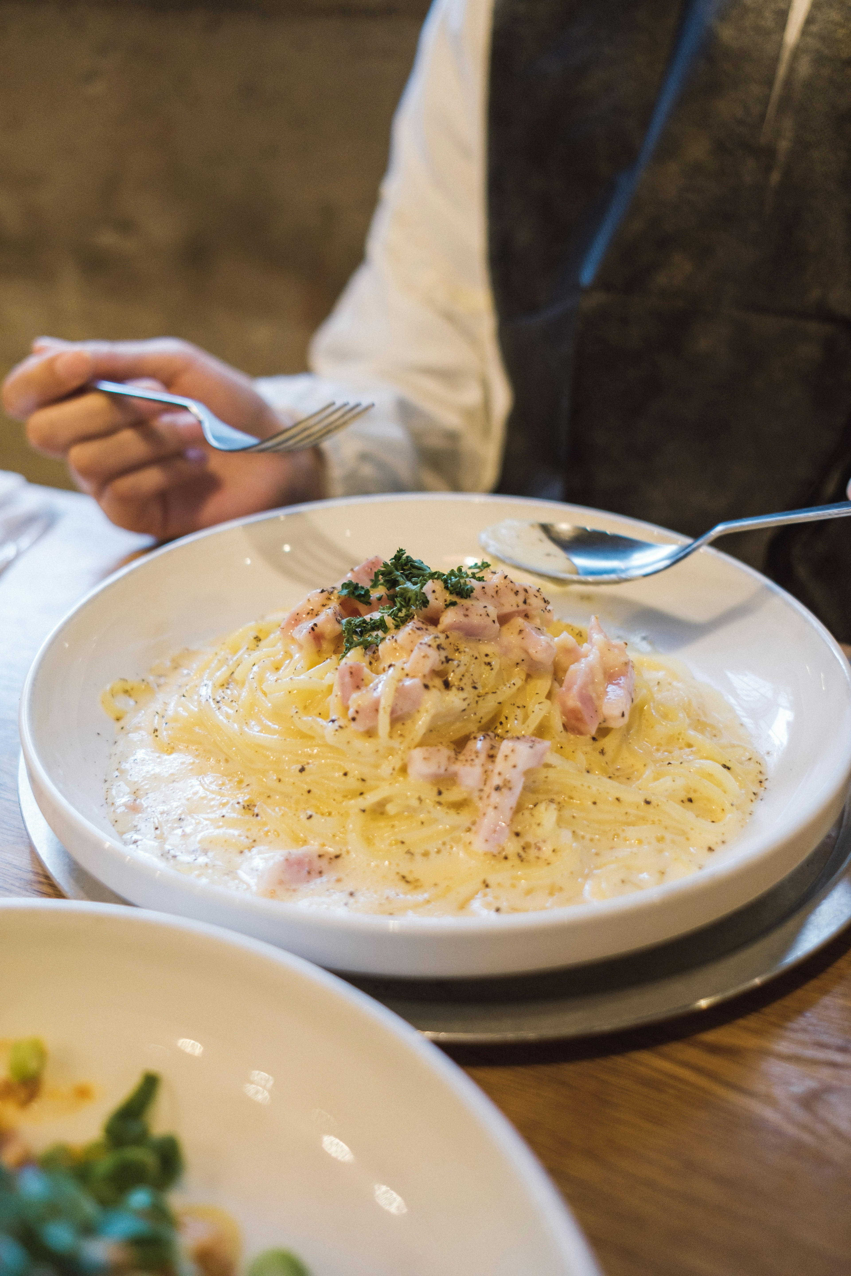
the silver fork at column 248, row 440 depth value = 432 mm
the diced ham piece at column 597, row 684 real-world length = 30 mm
